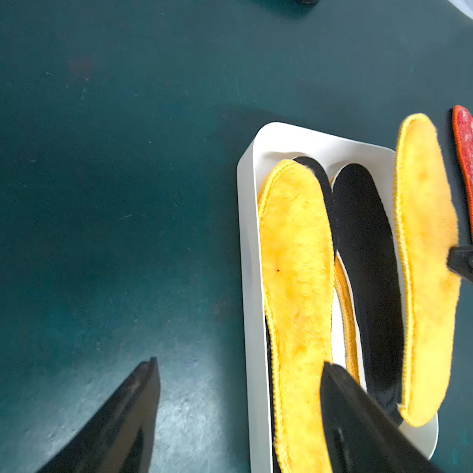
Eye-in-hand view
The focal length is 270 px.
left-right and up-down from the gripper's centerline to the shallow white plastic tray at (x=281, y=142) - 3 cm right / 5 cm up
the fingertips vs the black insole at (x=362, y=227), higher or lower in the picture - lower
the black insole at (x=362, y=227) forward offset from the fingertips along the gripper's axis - 16 cm
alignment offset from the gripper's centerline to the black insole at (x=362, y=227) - 11 cm right / 2 cm down
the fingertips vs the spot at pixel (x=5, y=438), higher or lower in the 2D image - higher
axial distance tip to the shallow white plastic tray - 16 cm
